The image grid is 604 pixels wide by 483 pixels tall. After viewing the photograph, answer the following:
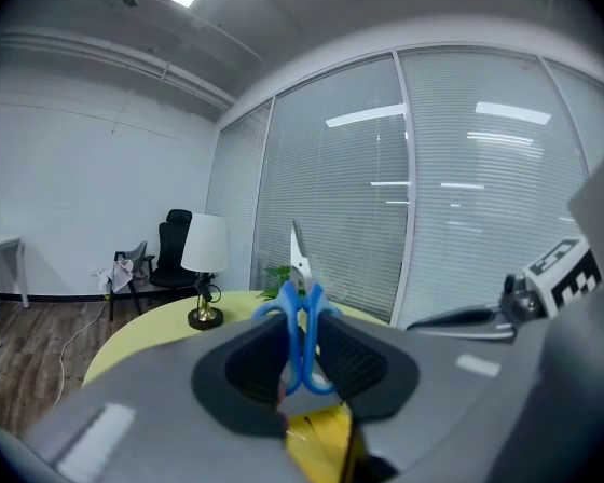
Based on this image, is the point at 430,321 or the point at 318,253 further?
the point at 318,253

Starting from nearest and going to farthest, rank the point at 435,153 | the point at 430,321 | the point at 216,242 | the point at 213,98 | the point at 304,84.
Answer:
the point at 430,321, the point at 216,242, the point at 435,153, the point at 304,84, the point at 213,98

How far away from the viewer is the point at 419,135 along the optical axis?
2.079 ft

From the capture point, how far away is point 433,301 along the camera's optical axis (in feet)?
2.034

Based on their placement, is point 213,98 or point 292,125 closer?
point 292,125

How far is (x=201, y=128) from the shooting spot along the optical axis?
71.65 inches

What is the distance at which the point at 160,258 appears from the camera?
5.204 feet

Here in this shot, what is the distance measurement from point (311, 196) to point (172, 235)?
1.798m

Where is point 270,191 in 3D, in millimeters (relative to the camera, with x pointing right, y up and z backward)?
(-249, 393, -1222)

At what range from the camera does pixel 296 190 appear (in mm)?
1076

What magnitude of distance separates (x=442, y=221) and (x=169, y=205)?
8.587ft

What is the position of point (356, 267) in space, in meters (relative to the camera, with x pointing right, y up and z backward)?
(0.288, -0.141, -0.839)

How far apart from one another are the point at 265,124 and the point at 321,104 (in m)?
0.604

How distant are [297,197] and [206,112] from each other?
228.0 centimetres

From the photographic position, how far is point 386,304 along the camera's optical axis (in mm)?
741

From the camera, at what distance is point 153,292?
160.5 cm

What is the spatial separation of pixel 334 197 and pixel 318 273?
0.458m

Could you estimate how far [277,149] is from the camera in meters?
1.191

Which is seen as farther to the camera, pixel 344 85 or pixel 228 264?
pixel 344 85

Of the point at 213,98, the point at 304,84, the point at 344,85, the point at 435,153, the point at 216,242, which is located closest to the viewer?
the point at 216,242

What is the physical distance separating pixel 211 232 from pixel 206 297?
212mm

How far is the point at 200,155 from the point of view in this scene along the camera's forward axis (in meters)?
1.900

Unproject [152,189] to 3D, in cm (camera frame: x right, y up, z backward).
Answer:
(-184.2, 63.0, -151.2)
